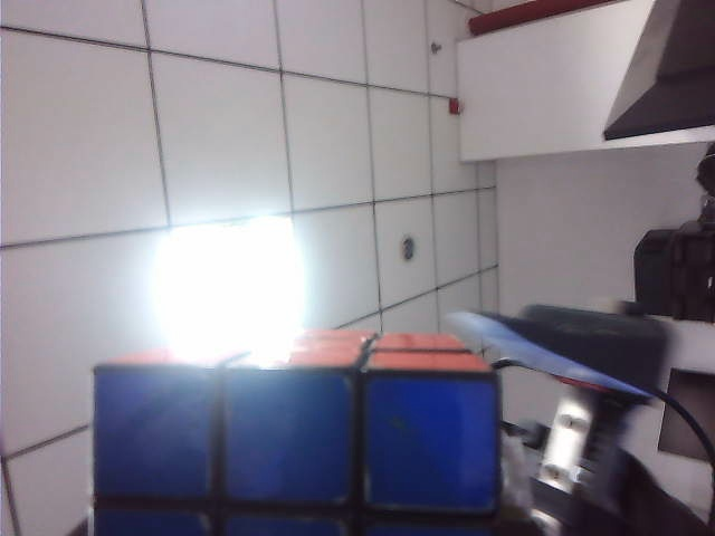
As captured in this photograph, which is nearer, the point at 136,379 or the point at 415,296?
the point at 136,379

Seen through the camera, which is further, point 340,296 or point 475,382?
point 340,296

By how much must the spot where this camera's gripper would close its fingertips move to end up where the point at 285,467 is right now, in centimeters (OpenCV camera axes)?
(-0.2, -1.0, -2.7)

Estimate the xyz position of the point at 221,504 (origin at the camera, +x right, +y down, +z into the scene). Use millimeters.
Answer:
(-19, 32, 69)

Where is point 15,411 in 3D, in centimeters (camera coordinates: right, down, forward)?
(-96.7, 40.3, 141.1)

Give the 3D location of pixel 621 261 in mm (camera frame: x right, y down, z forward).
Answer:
(1515, -27, 3001)

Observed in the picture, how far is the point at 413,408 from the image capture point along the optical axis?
67mm

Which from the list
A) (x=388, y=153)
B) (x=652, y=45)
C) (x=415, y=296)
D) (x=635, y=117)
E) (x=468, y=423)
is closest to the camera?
(x=468, y=423)

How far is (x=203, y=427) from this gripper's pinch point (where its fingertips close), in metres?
0.032

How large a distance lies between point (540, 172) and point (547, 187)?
105 mm

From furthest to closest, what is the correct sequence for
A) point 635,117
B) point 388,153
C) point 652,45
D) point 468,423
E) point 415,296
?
point 415,296
point 388,153
point 652,45
point 635,117
point 468,423

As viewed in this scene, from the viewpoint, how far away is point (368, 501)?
0.067m

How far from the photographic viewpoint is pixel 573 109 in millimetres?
2777

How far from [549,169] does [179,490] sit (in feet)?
11.089

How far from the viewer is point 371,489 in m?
0.067

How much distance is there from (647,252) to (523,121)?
993 mm

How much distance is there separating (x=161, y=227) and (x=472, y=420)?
5.844ft

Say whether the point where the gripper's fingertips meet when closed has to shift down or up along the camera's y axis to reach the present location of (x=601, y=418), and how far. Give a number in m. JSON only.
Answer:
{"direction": "down", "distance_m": 0.026}

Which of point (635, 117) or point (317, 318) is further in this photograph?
point (317, 318)

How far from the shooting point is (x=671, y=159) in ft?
9.060

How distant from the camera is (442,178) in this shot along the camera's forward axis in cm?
300.6

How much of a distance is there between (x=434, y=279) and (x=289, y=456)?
2.972m

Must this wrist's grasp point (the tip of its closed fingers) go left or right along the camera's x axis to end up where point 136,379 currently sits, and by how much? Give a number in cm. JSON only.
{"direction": "left", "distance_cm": 2.3}

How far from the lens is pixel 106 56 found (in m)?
1.537

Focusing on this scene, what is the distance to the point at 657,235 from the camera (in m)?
2.748

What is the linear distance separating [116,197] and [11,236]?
1.007 ft

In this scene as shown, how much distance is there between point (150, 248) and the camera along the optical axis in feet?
5.503
